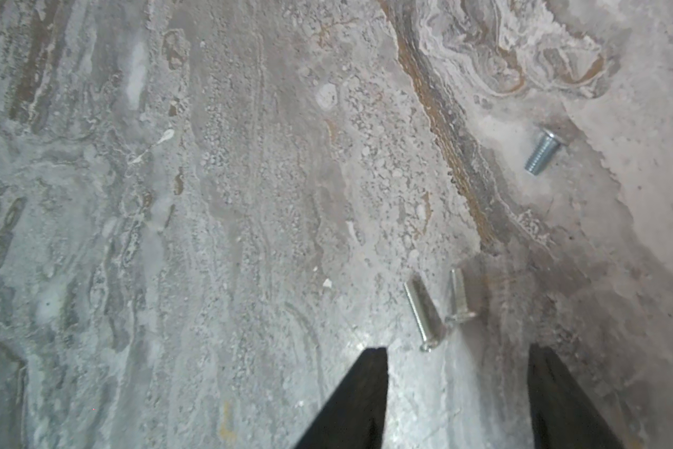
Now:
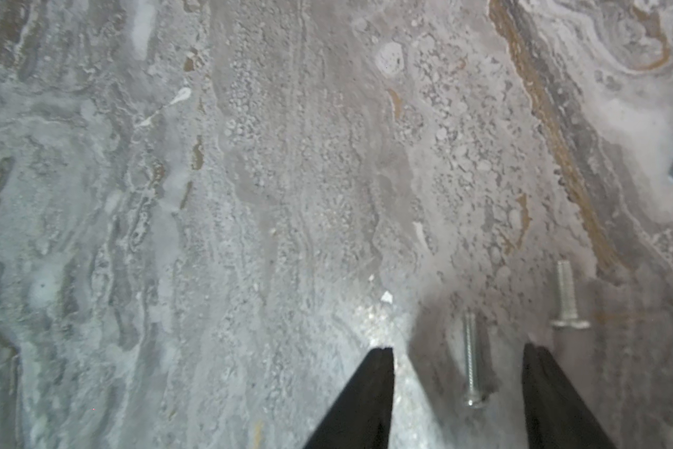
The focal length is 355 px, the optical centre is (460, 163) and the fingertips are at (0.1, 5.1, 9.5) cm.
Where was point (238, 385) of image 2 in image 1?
[211, 370]
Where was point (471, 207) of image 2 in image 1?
[388, 205]
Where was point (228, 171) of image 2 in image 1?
[203, 194]
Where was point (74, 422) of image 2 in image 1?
[72, 420]
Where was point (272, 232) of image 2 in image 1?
[238, 240]
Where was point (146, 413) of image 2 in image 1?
[135, 404]
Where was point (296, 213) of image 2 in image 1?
[257, 223]
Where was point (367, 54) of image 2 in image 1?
[310, 93]
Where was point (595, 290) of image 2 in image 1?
[480, 261]
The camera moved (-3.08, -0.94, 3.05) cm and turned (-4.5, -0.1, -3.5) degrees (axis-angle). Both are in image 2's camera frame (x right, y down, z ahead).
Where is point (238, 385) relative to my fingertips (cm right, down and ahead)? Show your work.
Same point in image 1: (211, 370)
Lens distortion: small
Without the rotation = (211, 370) rotated by (4.5, 0.1, 3.5) degrees = (211, 319)
Disparity in y = 319 - 385 = -66 px
Pixels from centre = 319 - 163 = 156 px
Depth = (focal length * move down - pixels from centre * move ahead) / disparity = (355 * (-0.94) - 156 * 3.05) / (-66) = (-333.7 - 475.8) / (-66) = -809.5 / (-66) = 12.3 cm
Right of the camera ~ -7.7 cm
Down from the camera ~ 7.2 cm
Offset = (right, down, depth) - fingertips = (-7.7, 7.2, 12.3) - (0.1, 5.1, 9.5) = (-7.8, 2.1, 2.8) cm
Between the fingers? no
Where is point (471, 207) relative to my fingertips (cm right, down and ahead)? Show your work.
Same point in image 1: (388, 205)
Lens distortion: small
Without the rotation = (388, 205) rotated by (4.5, 0.1, 3.5) degrees = (387, 173)
Disparity in x = 387 - 471 = -84 px
Pixels from centre = 387 - 460 = -73 px
Depth = (focal length * move right - pixels from centre * move ahead) / disparity = (355 * (-3.08) - (-73) * 3.05) / (-84) = (-1093.4 - (-222.65)) / (-84) = -870.75 / (-84) = 10.4 cm
Right of the camera = (x - centre x) * depth / focal length = (471 - 460) * 10.4 / 355 = 0.3 cm
Down from the camera = (y - centre y) * depth / focal length = (207 - 163) * 10.4 / 355 = 1.3 cm
Offset = (right, down, depth) - fingertips = (0.3, 1.3, 10.4) - (0.1, 5.1, 9.5) = (0.2, -3.8, 0.9) cm
Between the fingers? no
